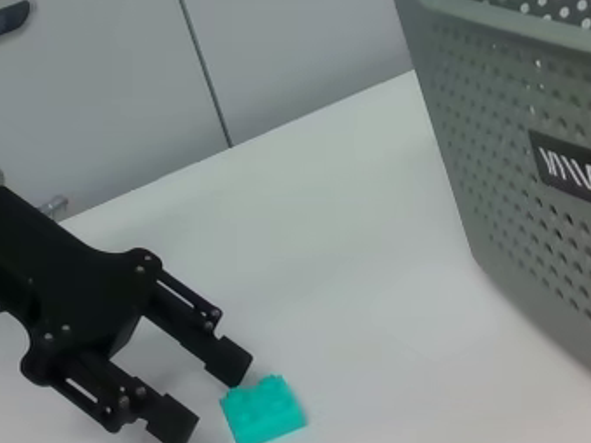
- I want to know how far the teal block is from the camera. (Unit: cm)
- Approximately 47.2 cm.
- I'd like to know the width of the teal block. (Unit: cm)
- Approximately 3.3 cm.
